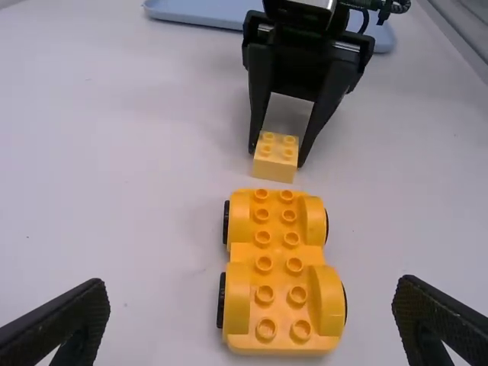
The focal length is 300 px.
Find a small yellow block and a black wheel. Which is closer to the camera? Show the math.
Small yellow block: at (275, 162), depth: about 21.7 cm
Black wheel: at (223, 274), depth: about 15.1 cm
Compare the depths: 15.1 < 21.7
Closer: black wheel
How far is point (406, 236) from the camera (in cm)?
20.4
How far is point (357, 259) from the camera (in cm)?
18.8
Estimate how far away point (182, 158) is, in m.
0.24
